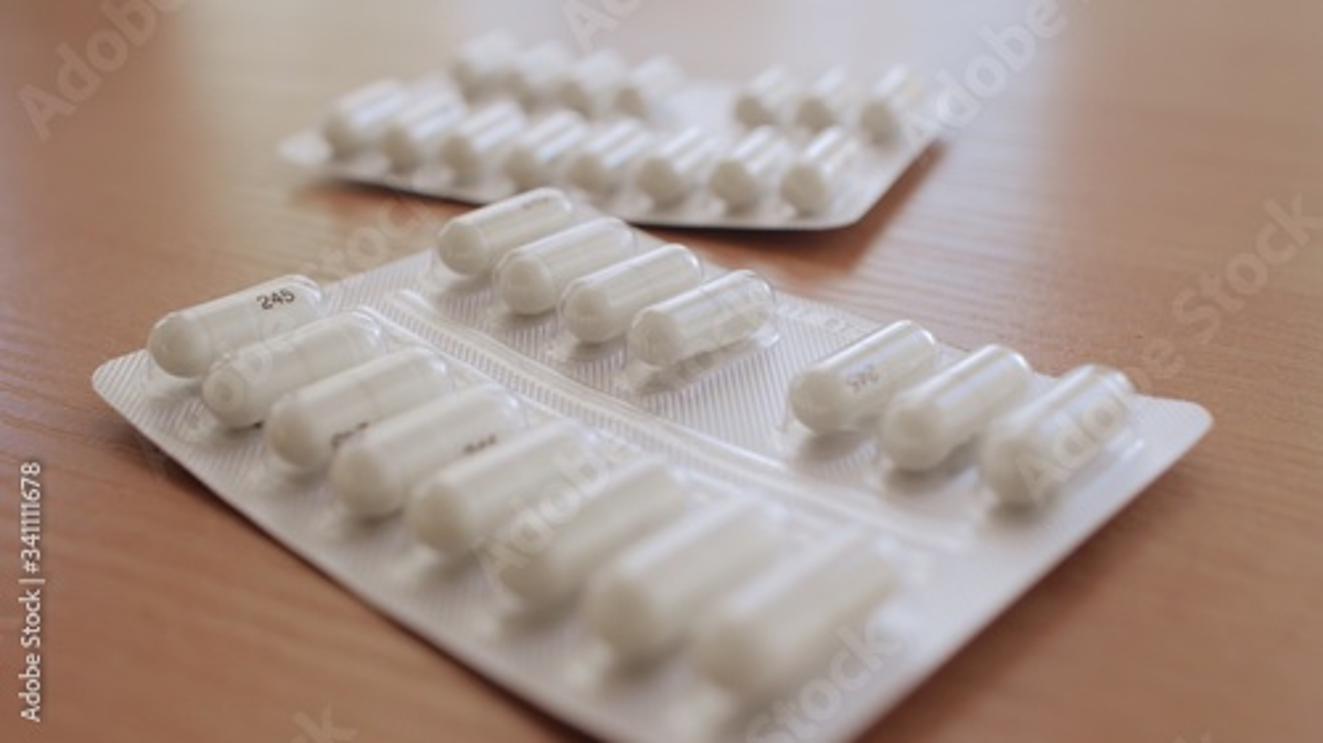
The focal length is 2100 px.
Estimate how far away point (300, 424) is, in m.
0.208
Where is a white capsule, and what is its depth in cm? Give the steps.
Position in the image: (792, 617)
Endpoints: (705, 675), (882, 559)
Size in pixels = √((882 − 705)² + (675 − 559)²) = 212 px
Physical size ≈ 1.8 cm
Depth = focal length × physical size / size in pixels = 2100 × 1.8 / 212 = 17.8 cm
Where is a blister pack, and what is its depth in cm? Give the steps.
Position in the image: (631, 136)
Endpoints: (292, 136), (922, 146)
Size in pixels = √((922 − 292)² + (146 − 136)²) = 630 px
Physical size ≈ 9.4 cm
Depth = focal length × physical size / size in pixels = 2100 × 9.4 / 630 = 31.3 cm
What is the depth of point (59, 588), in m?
0.198
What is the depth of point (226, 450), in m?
0.216
